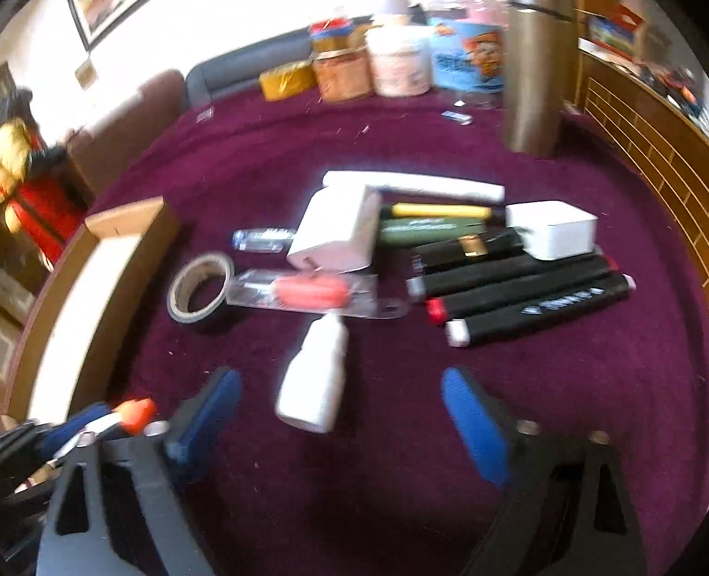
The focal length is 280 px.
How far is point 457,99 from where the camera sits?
11.83 inches

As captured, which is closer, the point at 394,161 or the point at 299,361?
the point at 299,361

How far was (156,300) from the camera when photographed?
194 mm

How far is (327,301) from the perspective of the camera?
15.7cm

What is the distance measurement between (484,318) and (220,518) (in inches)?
6.98

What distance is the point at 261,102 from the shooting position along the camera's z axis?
0.434 meters

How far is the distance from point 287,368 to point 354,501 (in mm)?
81

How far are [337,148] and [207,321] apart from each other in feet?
0.697

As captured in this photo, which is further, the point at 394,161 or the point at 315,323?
the point at 394,161

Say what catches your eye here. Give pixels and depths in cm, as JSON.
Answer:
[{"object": "white charger", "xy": [556, 228], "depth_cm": 13.2}, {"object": "tape roll", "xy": [200, 288], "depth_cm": 19.2}, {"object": "small white squeeze bottle", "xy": [316, 380], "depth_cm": 12.3}, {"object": "white power bank", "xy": [336, 231], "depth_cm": 15.2}]

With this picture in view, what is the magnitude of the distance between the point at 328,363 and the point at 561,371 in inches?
5.04

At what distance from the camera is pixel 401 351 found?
14.6 cm

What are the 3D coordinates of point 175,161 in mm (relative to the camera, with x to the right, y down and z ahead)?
(-281, -203, 354)

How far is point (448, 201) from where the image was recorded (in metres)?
0.198

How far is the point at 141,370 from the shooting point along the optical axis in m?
0.159

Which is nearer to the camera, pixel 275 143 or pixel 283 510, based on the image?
pixel 283 510

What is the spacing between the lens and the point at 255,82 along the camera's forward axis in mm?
1127

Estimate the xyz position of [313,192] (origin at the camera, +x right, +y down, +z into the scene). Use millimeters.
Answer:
(-35, -82, 233)
